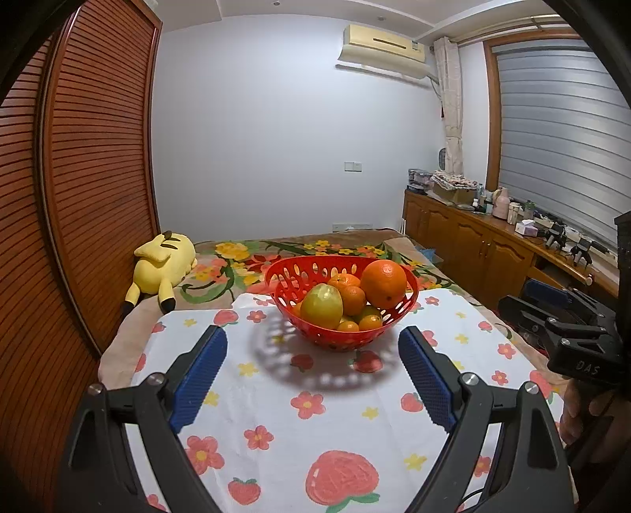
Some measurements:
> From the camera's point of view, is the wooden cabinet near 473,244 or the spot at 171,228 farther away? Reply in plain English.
The farther one is the spot at 171,228.
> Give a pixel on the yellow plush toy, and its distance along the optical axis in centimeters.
164,261, 85 cm
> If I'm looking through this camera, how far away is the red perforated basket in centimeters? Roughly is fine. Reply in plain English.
About 43 cm from the camera.
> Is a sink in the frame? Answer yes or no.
no
